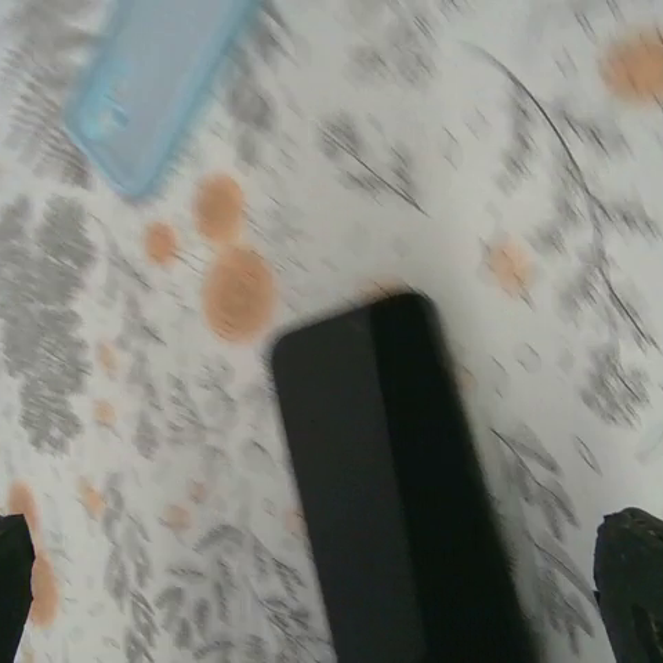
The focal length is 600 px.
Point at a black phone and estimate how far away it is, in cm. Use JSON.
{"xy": [401, 521], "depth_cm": 18.9}
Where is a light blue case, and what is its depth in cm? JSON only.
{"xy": [140, 93], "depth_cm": 29.4}
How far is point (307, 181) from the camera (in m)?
0.236
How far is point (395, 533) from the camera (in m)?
0.191
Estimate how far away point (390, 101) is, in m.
0.216
